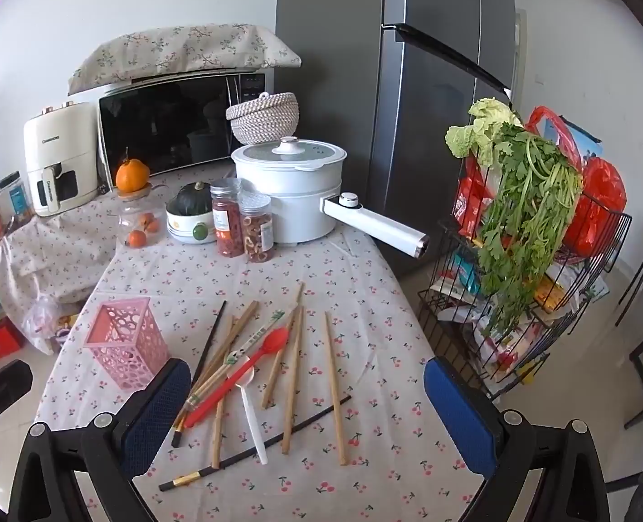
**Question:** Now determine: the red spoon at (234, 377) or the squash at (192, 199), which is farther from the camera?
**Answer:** the squash

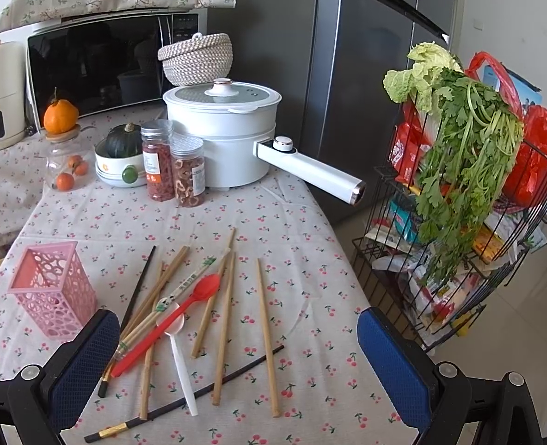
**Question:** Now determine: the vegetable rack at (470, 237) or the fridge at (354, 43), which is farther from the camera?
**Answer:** the fridge

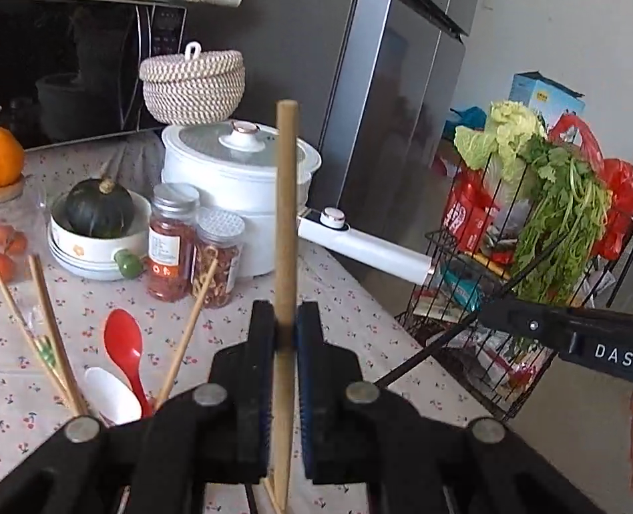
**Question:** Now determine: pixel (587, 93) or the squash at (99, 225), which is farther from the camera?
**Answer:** pixel (587, 93)

